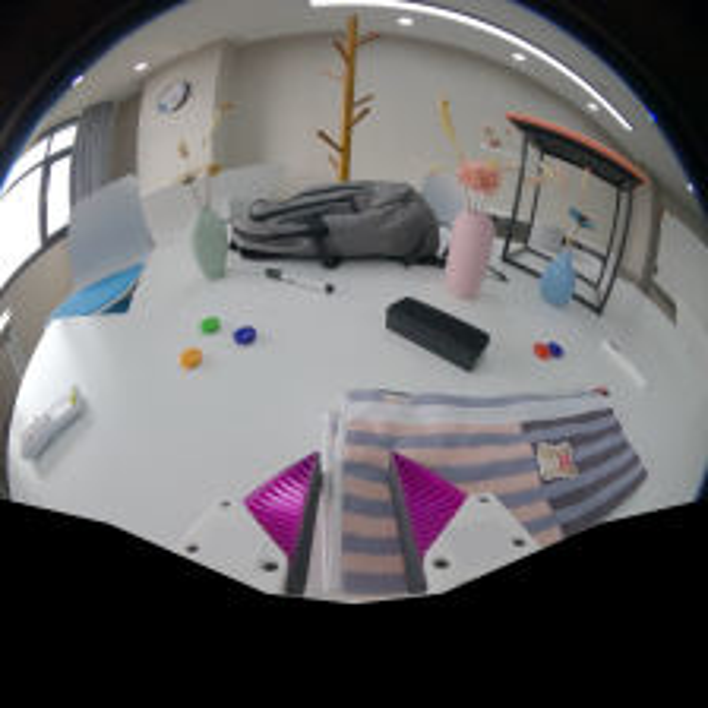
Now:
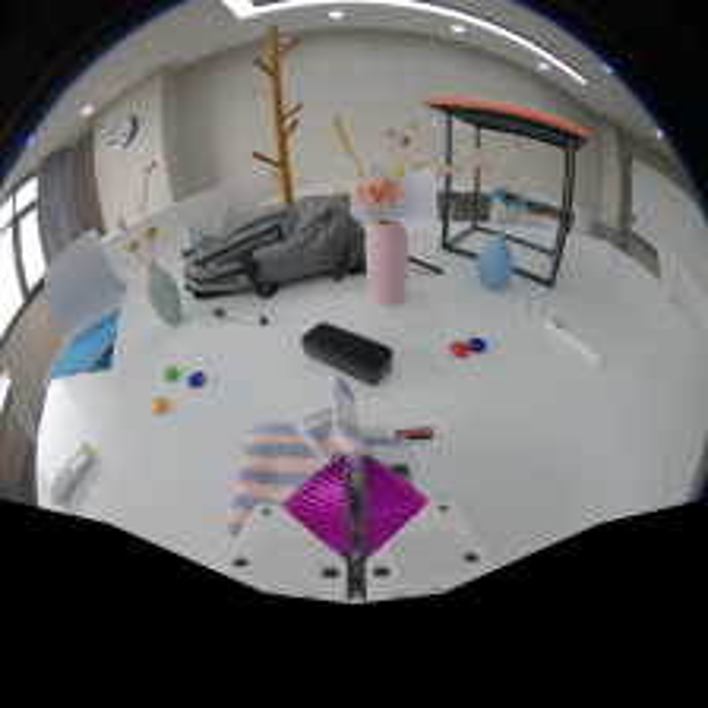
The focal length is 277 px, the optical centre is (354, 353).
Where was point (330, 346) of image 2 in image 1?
[424, 321]
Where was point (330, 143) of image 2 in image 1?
[381, 147]
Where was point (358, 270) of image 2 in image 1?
[428, 261]
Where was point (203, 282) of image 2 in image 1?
[257, 240]
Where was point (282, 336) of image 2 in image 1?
[354, 306]
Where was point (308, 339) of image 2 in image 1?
[394, 311]
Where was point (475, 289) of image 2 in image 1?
[539, 301]
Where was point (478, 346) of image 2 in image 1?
[556, 351]
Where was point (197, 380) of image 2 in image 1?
[245, 337]
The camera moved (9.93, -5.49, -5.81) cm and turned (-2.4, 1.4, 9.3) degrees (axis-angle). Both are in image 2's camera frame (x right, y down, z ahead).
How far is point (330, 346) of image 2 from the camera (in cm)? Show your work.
Same point in image 1: (424, 321)
Lens distortion: small
Corrected for the turn = (424, 321) rotated by (2.4, -1.4, -9.3) degrees = (410, 299)
Parallax in x = 410 - 330 = 80 px
Pixels from centre = 410 - 354 = 56 px
Depth = (focal length * move right - pixels from centre * move ahead) / parallax = (277 * 9.93 - 56 * (-5.81)) / 80 = (2750.61 - (-325.36)) / 80 = 3075.97 / 80 = 38.4 cm
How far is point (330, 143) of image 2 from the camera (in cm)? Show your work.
Same point in image 1: (381, 147)
Lens distortion: too large to triangulate
Depth ≈ 192.9 cm
